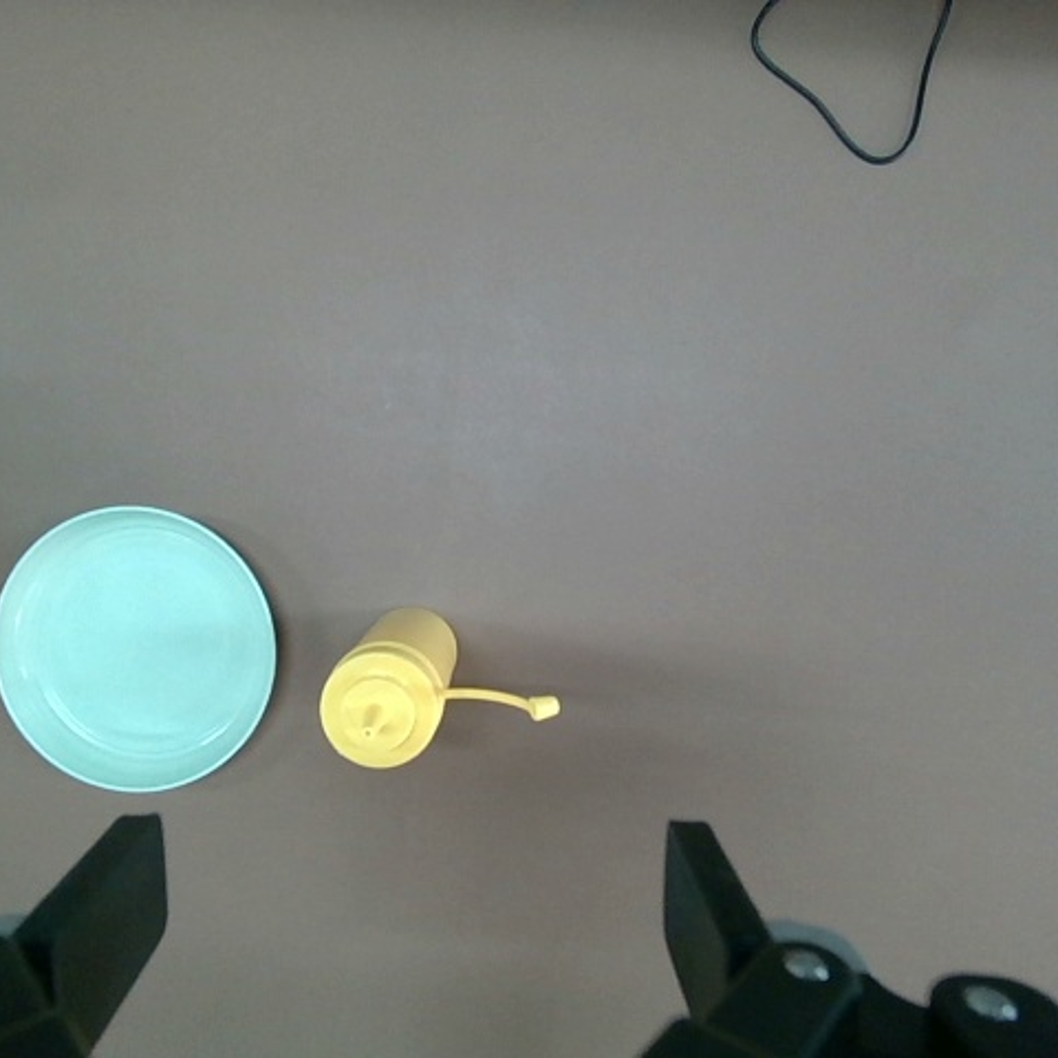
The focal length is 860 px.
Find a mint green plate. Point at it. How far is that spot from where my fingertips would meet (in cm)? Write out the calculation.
Where the fingertips would meet: pixel (423, 843), depth: about 16.4 cm
Mint green plate: pixel (133, 622), depth: about 59.9 cm
Ahead = object depth - fingertip depth = 59.9 - 16.4 = 43.5 cm
Right of the fingertips: about -23.3 cm
Down from the fingertips: about 0.4 cm
Straight-line distance = sqrt(ahead^2 + right^2 + down^2) = sqrt(43.5^2 + (-23.3)^2 + 0.4^2) = 49.3 cm
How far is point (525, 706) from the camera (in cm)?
42.0
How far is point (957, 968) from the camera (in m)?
0.601
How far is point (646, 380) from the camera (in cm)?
58.7
